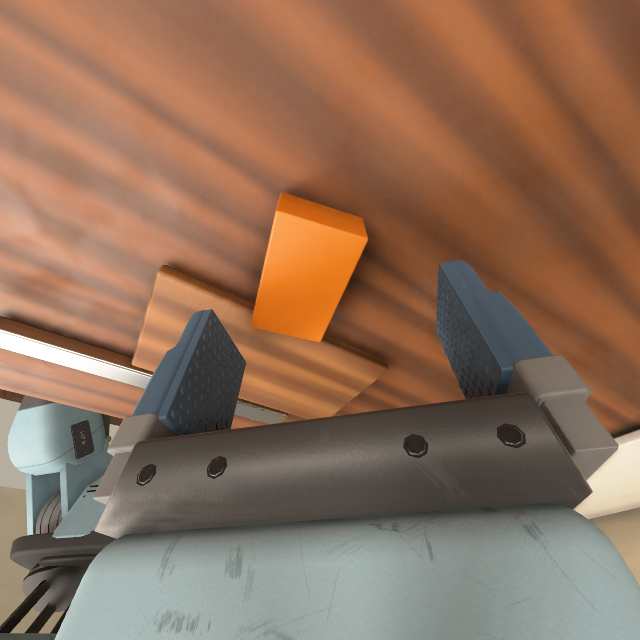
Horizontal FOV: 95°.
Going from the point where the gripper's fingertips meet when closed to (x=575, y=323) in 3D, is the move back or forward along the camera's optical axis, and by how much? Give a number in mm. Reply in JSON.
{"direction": "forward", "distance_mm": 35}

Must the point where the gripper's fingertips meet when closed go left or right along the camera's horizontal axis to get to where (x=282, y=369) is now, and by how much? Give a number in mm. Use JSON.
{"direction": "left", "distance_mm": 27}

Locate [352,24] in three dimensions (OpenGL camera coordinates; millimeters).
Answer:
(10, 87, -85)

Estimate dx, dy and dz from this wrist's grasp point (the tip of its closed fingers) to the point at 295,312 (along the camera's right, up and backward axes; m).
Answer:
(-0.015, 0.003, -0.002)

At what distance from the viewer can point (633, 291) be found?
0.497 ft

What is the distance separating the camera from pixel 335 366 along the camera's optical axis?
0.179 m

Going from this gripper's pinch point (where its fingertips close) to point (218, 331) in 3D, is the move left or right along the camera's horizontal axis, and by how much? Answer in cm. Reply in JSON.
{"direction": "left", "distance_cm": 4.9}

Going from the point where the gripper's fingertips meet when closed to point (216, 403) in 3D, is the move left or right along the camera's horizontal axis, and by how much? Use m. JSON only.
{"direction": "left", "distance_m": 0.045}

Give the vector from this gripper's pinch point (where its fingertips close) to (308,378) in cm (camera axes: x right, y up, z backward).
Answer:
(-1.1, -3.8, -5.6)

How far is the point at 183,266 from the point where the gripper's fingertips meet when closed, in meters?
0.075

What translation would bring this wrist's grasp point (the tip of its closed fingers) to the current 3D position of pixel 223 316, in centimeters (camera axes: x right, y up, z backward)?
(-5.4, 0.2, -2.0)

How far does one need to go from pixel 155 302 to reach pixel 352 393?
0.432ft

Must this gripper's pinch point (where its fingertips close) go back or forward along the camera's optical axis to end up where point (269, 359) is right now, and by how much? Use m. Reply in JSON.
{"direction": "forward", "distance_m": 0.043}

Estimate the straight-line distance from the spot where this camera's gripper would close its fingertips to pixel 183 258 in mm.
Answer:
75

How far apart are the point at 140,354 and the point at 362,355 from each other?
0.432 feet

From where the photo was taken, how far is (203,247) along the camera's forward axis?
0.133m

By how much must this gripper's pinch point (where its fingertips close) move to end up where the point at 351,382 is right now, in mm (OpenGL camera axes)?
(17, -41, -59)

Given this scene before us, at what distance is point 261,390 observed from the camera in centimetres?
19.6

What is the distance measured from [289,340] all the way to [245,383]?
0.169 ft

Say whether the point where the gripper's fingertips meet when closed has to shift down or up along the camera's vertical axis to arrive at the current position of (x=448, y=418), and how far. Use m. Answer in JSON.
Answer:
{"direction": "down", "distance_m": 0.021}
